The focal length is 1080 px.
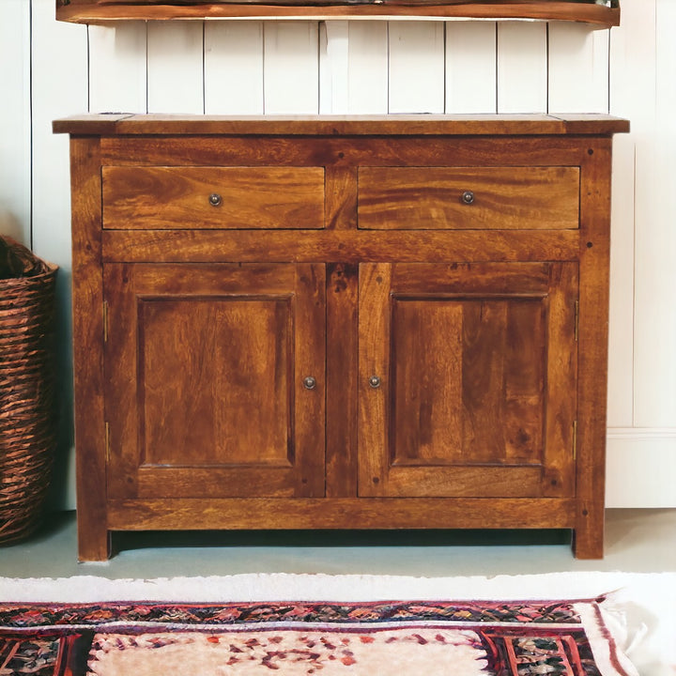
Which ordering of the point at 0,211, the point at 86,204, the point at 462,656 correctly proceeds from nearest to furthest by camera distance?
the point at 462,656 < the point at 86,204 < the point at 0,211

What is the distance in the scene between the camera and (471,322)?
2312 mm

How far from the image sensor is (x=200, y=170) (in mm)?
2264

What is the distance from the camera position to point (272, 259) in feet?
7.52

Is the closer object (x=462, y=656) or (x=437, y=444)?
(x=462, y=656)

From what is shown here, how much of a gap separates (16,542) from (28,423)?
0.29 metres

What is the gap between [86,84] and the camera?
268 cm

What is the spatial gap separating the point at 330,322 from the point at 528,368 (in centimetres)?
44

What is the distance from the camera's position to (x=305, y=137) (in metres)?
2.26

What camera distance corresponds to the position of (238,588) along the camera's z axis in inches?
87.2

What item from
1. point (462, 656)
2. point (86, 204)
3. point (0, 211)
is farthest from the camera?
point (0, 211)

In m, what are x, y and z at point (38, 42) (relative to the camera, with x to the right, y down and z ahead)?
(-0.73, -0.72, 2.66)

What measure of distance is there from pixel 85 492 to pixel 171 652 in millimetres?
576

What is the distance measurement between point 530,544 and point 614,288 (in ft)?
2.29

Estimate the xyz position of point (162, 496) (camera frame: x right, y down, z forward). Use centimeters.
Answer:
(-38, 34, 235)

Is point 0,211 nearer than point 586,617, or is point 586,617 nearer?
point 586,617

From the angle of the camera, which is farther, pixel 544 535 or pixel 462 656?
pixel 544 535

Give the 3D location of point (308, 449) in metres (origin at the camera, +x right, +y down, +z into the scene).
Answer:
(-0.06, 0.24, 2.35)

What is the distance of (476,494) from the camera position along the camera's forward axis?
236cm

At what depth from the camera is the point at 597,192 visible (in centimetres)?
229

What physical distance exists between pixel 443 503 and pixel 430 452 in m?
0.12

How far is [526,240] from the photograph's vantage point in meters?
2.29

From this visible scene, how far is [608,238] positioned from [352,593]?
0.92 m
